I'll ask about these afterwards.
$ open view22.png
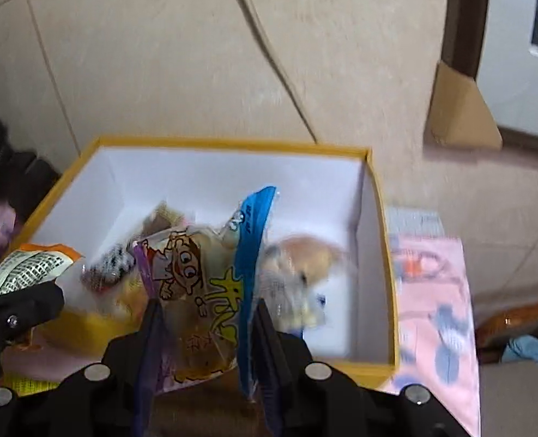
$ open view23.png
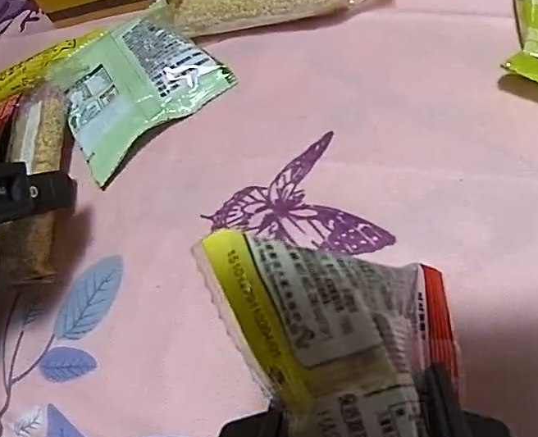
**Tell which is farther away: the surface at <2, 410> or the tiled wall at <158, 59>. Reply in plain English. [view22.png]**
Farther: the tiled wall at <158, 59>

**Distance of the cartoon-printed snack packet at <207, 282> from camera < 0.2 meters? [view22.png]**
yes

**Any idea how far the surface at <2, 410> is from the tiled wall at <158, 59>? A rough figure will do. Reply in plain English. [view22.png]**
Roughly 0.35 meters in a straight line.

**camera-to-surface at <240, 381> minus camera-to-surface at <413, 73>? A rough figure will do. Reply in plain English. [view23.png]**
About -0.04 meters.

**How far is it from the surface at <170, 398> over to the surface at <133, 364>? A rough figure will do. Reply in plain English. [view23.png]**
Around 0.02 meters.

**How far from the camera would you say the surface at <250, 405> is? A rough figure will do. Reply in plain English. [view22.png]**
I'd estimate 0.24 meters.

